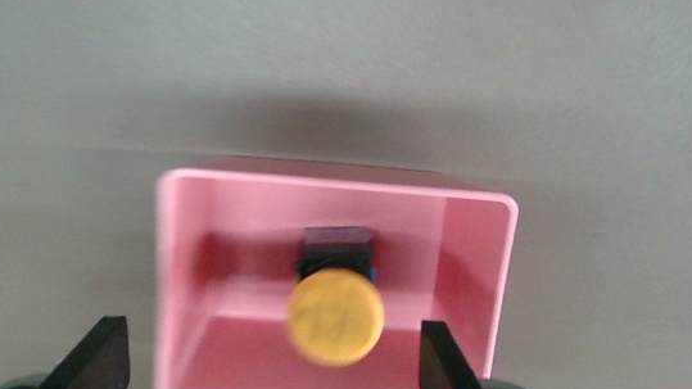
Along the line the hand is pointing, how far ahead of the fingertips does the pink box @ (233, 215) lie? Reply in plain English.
108 millimeters or so.
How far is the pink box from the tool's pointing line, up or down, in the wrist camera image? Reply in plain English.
Just 13 millimeters up.
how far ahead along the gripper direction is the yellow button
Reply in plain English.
33 millimeters forward.
